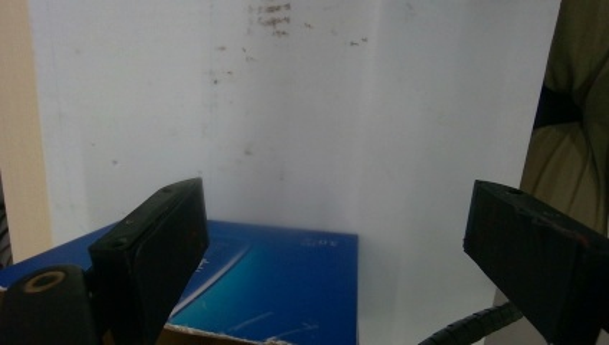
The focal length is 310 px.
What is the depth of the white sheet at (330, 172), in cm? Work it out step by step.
Real span ≈ 49.7 cm
Opposite edges: (48, 172), (520, 172)
Apparent span = 520 − 48 = 472 px
Depth = focal length × real span / apparent span = 310 × 49.7 / 472 = 32.6 cm
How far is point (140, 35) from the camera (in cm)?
30.9
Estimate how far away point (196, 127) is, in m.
0.32
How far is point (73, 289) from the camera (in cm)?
5.7
